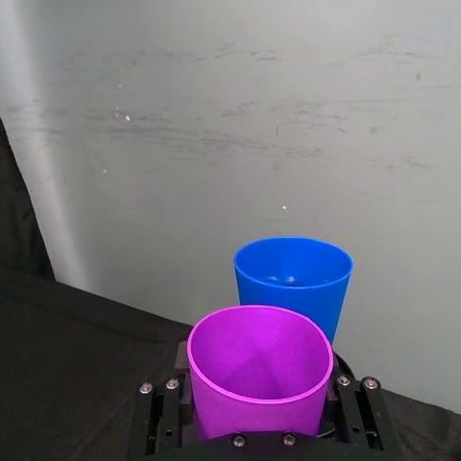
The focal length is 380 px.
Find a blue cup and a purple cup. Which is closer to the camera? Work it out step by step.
Blue cup: pixel (299, 274), depth ~ 23.1 cm
Purple cup: pixel (260, 359), depth ~ 15.9 cm
Comparison: 15.9 < 23.1
Closer: purple cup
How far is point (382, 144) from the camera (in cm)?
54.0
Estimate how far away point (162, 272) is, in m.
0.859
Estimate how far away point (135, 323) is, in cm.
44.1
